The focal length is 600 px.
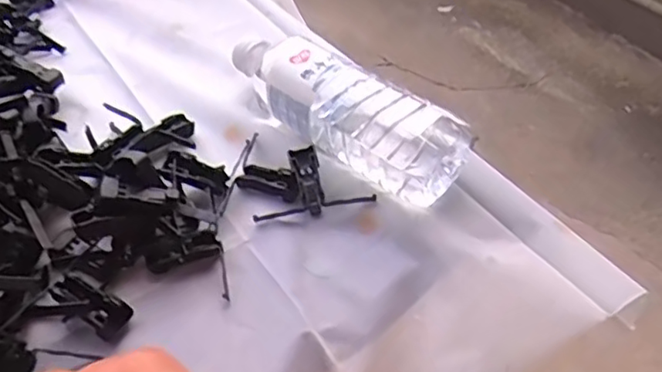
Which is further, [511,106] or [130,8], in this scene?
[511,106]

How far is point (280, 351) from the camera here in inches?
13.54

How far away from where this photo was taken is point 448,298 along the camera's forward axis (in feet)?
1.220

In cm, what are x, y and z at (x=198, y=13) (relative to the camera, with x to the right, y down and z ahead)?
(-13.1, -17.0, 59.1)

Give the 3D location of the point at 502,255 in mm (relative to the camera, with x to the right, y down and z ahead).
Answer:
(112, 45, 389)

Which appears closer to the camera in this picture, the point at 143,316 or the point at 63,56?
the point at 143,316

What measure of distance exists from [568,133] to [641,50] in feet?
1.526

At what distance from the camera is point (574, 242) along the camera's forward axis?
409 millimetres

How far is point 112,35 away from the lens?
1.860ft

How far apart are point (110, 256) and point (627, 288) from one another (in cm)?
33.0

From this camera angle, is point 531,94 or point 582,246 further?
point 531,94

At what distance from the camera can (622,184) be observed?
1233 millimetres

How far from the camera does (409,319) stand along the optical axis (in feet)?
1.211

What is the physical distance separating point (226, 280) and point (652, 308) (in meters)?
0.881

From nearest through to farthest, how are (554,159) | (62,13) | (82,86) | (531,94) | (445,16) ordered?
(82,86) → (62,13) → (554,159) → (531,94) → (445,16)

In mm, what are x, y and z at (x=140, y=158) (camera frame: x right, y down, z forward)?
(-118, -17, 370)

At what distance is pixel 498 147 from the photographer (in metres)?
1.405

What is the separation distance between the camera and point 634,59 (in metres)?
1.599

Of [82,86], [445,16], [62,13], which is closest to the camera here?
[82,86]

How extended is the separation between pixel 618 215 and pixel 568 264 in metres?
0.886

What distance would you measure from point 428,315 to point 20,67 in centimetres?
37.3

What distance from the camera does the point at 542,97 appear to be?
4.755 feet
